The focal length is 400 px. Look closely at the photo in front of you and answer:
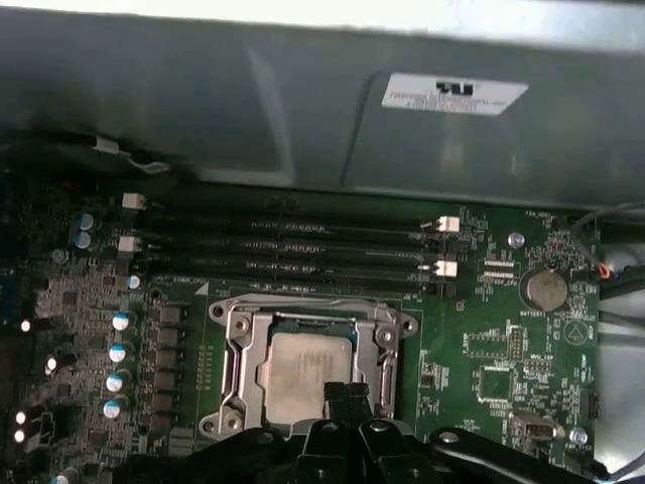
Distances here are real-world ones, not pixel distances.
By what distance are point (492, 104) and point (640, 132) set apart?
0.047 metres

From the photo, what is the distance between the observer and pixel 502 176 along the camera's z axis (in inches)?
6.18

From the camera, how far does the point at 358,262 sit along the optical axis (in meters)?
0.198

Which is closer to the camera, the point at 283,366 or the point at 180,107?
the point at 180,107

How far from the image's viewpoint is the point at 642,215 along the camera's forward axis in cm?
19.9

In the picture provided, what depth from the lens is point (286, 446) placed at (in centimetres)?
11.2

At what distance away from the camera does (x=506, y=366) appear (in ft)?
0.648

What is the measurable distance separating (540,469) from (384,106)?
0.315 feet

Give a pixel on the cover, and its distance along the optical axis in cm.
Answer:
[251, 366], 19.0 cm

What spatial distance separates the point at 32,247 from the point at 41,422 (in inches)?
3.31

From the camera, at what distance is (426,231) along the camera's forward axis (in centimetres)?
19.6

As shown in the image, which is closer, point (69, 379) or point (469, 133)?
point (469, 133)

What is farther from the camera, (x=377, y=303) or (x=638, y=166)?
(x=377, y=303)

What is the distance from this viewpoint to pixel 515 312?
19.9cm

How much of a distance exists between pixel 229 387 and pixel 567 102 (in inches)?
6.91

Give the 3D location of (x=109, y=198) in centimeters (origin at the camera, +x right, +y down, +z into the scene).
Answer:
(-10.7, -2.4, 20.1)

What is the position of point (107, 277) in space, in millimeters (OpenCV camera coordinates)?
(-106, 16, 198)

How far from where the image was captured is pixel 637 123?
10.1 centimetres
